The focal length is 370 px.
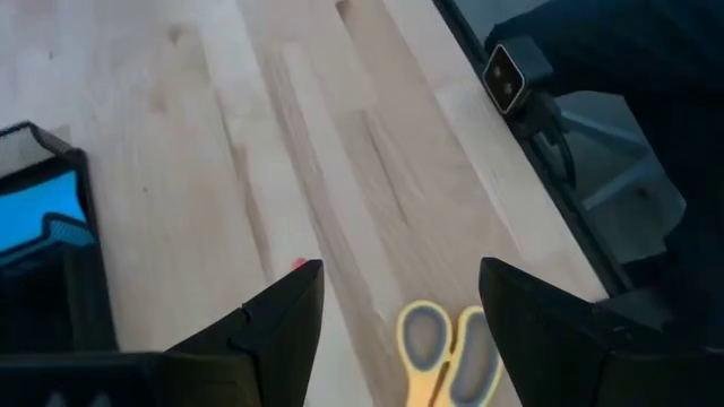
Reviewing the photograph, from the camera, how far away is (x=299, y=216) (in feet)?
0.974

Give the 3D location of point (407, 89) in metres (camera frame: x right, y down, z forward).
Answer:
(0.039, -0.107, 0.333)

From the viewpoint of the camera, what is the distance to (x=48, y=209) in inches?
11.87

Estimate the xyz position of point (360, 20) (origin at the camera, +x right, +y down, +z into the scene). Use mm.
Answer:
(-5, -186, 365)

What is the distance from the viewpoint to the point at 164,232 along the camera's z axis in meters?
0.301

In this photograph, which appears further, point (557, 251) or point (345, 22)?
point (345, 22)

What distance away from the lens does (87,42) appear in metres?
0.379

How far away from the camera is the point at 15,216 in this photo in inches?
11.81

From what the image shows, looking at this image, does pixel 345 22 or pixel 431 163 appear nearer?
pixel 431 163

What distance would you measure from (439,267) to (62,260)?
286 millimetres

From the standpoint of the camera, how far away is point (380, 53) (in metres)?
0.349

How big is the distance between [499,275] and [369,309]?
0.189 m

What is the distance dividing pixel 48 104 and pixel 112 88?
0.210ft

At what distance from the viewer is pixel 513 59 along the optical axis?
0.273m

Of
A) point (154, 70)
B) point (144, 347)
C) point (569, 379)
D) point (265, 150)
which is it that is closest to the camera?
point (569, 379)

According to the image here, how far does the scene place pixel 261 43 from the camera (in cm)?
36.3

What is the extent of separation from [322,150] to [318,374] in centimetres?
17.7

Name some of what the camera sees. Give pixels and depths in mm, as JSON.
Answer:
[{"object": "yellow-handled scissors", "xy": [449, 353], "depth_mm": 253}]
